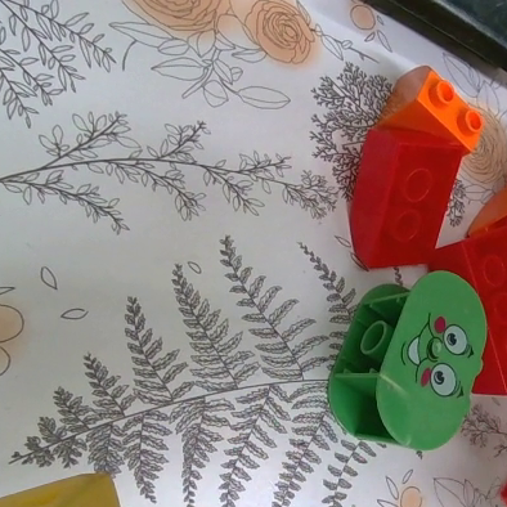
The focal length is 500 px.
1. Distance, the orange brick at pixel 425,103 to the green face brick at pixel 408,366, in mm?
97 millimetres
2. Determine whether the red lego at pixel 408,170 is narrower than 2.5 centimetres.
nope
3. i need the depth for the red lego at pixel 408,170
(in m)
0.178 metres
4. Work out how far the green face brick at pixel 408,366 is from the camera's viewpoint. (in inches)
6.4 inches
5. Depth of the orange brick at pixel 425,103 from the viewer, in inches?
7.3 inches
